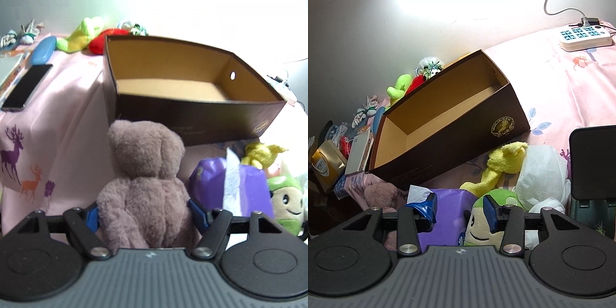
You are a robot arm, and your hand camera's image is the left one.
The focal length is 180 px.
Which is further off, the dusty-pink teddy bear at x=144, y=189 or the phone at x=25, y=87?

phone

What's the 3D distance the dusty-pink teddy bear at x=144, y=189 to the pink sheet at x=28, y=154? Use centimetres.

28.6

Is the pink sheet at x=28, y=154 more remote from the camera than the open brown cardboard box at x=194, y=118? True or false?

True

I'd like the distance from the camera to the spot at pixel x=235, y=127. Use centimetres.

26.9

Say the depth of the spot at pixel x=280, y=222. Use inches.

6.8

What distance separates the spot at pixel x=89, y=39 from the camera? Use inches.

16.9

